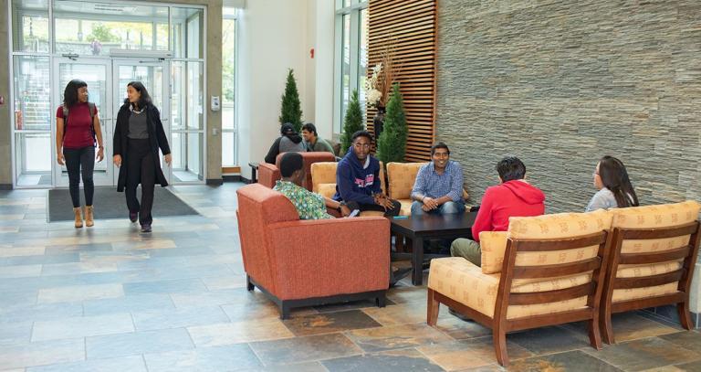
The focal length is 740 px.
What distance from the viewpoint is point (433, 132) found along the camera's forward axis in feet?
30.9

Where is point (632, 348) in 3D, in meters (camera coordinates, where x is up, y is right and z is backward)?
(-1.09, 1.89, -4.95)

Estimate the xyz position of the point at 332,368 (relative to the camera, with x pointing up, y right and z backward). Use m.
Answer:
(-1.10, -0.11, -4.45)

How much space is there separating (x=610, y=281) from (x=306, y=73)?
10358 mm

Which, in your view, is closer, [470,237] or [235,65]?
[470,237]

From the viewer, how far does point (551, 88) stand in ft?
23.2

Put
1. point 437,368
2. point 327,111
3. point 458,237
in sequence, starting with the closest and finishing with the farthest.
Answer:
point 437,368, point 458,237, point 327,111

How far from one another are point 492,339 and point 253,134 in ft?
33.0

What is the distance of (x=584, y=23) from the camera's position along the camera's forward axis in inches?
262

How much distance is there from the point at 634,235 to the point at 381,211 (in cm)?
292

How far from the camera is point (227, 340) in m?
4.96

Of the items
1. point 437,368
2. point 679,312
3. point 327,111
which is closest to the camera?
point 437,368

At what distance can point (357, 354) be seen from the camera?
473 cm

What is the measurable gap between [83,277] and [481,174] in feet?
14.3

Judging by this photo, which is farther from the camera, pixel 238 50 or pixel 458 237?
pixel 238 50

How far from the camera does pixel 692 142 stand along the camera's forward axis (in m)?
5.55

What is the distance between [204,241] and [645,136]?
4859 mm

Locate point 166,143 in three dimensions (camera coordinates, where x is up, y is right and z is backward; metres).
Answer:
(0.52, -2.21, -8.88)

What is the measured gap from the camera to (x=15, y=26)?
1292 centimetres

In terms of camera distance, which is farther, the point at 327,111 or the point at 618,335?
the point at 327,111

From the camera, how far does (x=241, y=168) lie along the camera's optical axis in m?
15.3

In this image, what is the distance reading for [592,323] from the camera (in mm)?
4930

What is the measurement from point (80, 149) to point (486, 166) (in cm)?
476
